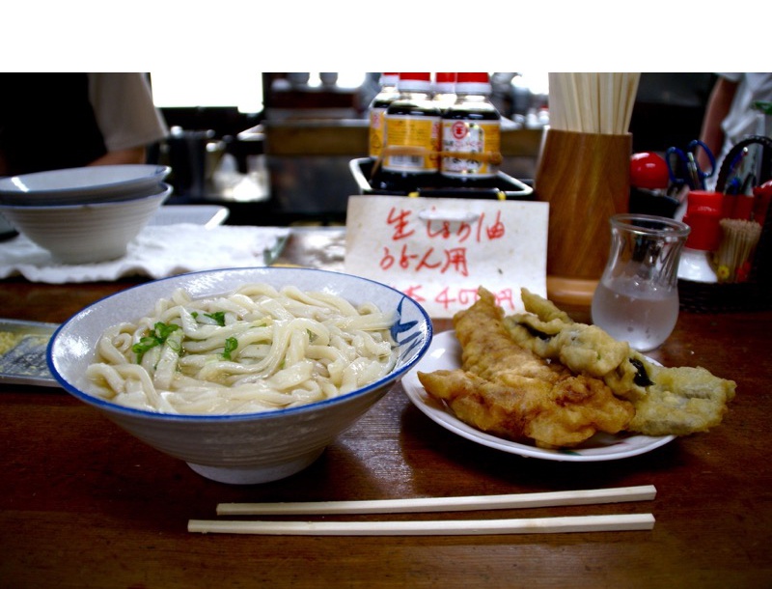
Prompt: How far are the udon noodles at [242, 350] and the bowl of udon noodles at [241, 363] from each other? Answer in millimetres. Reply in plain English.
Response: That's roughly 9 mm.

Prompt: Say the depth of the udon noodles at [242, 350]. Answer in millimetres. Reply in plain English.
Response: Around 381 mm.

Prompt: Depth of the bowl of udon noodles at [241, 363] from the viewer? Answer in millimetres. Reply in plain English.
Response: Around 374 mm.

